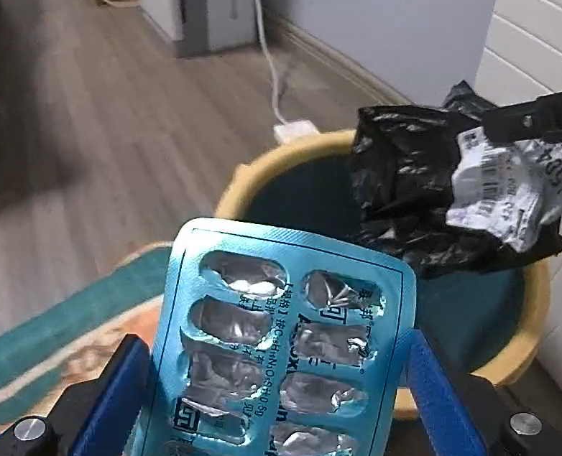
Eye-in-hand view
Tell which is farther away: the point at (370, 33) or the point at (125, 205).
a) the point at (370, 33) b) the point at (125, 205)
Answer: a)
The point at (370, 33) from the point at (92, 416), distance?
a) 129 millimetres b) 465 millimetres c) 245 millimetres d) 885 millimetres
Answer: d)
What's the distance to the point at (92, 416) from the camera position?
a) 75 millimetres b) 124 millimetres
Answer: a)
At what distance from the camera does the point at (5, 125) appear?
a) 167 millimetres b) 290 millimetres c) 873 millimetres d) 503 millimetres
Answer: c)
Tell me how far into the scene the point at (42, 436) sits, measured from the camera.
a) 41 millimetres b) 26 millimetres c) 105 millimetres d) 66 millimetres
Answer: d)
